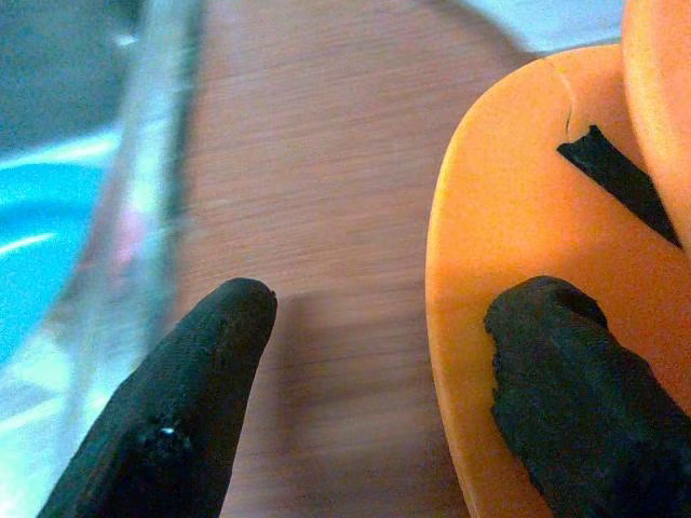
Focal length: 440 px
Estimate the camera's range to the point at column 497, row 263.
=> That's 4.3 inches.
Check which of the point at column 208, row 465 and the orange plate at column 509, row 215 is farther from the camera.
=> The orange plate at column 509, row 215 is the farther one.
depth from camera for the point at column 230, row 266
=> 5.5 inches, roughly.
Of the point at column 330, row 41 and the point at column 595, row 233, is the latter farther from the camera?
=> No.
